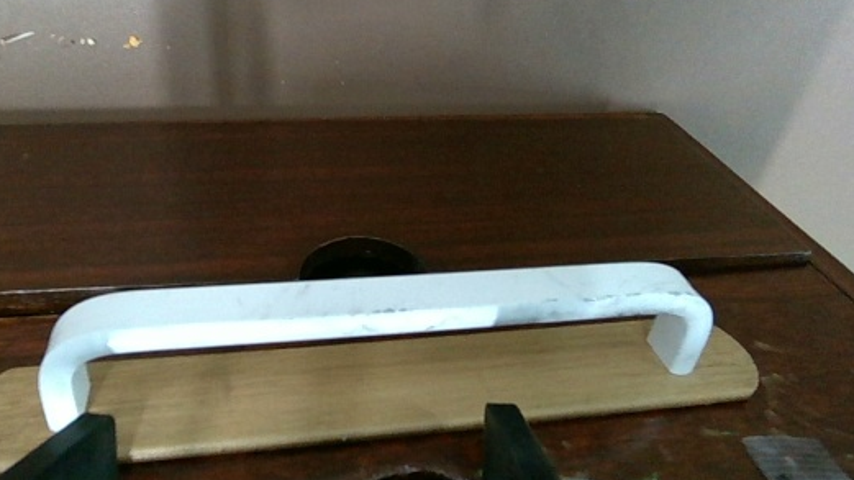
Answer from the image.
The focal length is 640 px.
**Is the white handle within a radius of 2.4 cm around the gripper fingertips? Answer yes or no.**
no

